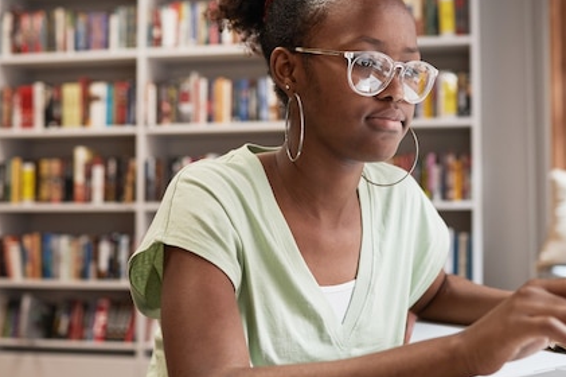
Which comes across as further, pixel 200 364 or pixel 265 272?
pixel 265 272

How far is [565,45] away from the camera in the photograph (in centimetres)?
377

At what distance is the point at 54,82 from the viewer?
4452 mm

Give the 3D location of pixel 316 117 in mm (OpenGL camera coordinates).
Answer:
(49, 102, -1127)

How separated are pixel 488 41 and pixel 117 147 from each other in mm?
2076

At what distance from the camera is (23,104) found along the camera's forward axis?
4.20 meters

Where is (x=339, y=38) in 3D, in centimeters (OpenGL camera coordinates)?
(8, 21, -109)

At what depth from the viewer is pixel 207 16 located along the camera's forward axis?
150 cm

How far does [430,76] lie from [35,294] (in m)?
3.65

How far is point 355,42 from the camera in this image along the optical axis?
3.55 ft

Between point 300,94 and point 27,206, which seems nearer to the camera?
point 300,94

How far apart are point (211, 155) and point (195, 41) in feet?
1.96

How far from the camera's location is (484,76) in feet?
13.1

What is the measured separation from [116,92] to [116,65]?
0.92ft

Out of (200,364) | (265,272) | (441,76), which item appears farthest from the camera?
(441,76)

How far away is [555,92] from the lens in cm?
372

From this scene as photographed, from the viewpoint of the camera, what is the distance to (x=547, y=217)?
385cm

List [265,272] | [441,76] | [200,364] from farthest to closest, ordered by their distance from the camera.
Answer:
[441,76], [265,272], [200,364]

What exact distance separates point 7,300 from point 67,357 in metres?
0.53

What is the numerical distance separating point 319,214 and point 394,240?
0.48 feet

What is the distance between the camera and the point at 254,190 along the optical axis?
109 cm

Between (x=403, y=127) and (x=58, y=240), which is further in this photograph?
(x=58, y=240)

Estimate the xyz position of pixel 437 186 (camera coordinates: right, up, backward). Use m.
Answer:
(0.75, 0.01, -3.77)
